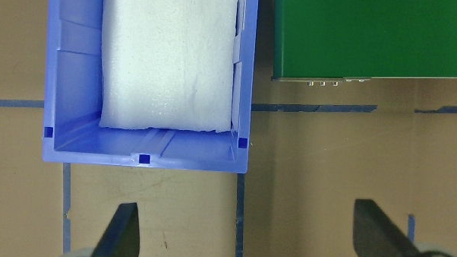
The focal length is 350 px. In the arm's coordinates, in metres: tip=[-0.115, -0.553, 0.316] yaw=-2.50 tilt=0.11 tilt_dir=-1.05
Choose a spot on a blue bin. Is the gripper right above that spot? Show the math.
Blue bin: pixel (74, 139)
Spot straight below the gripper: (224, 129)
Gap right in the picture ≈ -0.164 m
Gap up in the picture ≈ 0.000 m
Picture right, in the arm's axes = (cos(yaw), sin(yaw)) = (cos(-2.50), sin(-2.50)) = (-0.801, -0.598)
Picture up, in the arm's axes = (-sin(yaw), cos(yaw)) = (0.598, -0.801)
Move = gap right × picture right + gap up × picture up = -0.164 × (-0.801, -0.598) + 0.000 × (0.598, -0.801) = (0.131, 0.098) m
Target = tip + move = (-0.115, -0.553) + (0.131, 0.098) = (0.016, -0.455) m
Length of the move = √(0.131² + 0.098²) = 0.164 m
Lined up (within 0.02 m)? 0.164 ≥ 0.02, so no
